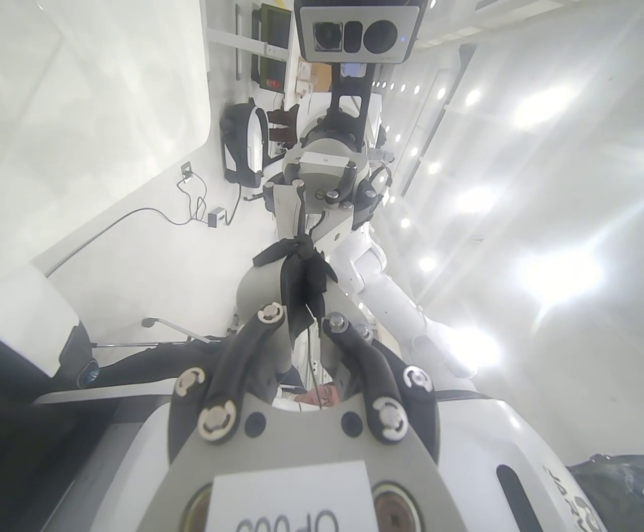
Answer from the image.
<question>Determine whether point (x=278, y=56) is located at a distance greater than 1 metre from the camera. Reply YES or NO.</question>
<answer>YES.</answer>
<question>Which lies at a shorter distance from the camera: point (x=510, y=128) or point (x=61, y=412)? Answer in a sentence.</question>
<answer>The closer one is point (x=61, y=412).</answer>
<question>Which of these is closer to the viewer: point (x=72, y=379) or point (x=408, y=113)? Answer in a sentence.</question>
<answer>Point (x=72, y=379) sits closer.</answer>
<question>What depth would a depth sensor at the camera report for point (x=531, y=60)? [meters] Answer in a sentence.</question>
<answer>Point (x=531, y=60) sits about 3.55 metres away.</answer>
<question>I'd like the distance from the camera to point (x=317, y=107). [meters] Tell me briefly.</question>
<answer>Somewhere near 0.26 metres.</answer>
